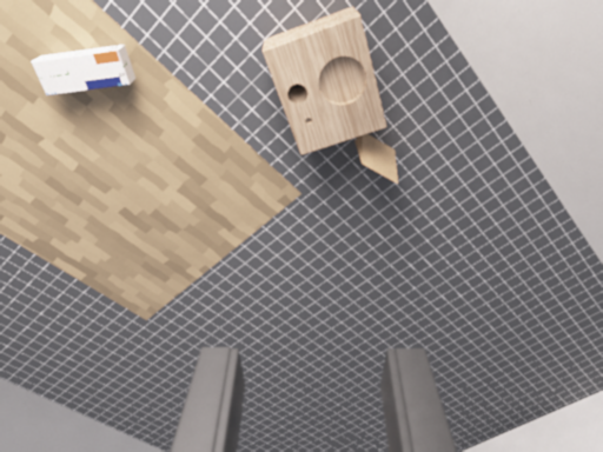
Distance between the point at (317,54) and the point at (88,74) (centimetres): 23.1
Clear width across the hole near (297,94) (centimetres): 2.0
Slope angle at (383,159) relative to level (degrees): 76
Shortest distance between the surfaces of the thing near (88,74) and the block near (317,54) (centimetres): 14.3
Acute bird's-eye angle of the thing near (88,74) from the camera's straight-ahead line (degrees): 86
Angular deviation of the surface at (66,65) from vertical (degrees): 90
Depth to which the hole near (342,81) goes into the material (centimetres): 0.7
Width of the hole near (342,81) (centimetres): 4.7
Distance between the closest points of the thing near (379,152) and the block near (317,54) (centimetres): 1.8
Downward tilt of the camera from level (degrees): 55
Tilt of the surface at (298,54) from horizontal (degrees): 0
